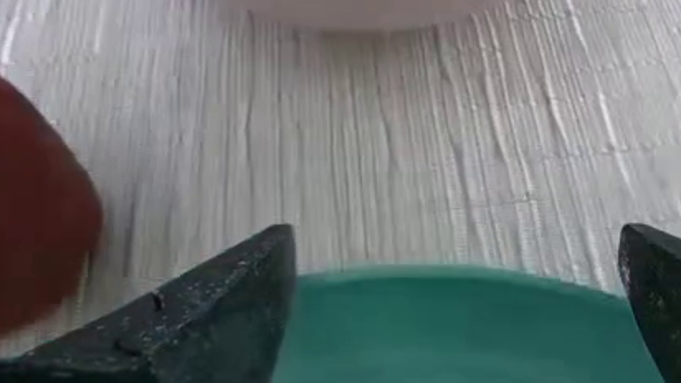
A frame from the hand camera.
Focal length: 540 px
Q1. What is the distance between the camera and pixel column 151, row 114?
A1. 0.18 meters

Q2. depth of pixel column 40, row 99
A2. 0.18 meters

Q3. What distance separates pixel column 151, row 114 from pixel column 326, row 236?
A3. 0.07 meters

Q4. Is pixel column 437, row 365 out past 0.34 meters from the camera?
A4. no

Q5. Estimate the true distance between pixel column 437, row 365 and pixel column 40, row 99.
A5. 0.15 meters

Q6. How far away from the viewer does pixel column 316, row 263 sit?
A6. 0.15 meters

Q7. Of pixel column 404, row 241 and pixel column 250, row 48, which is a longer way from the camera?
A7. pixel column 250, row 48

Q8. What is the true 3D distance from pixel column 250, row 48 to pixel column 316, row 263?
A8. 0.08 meters

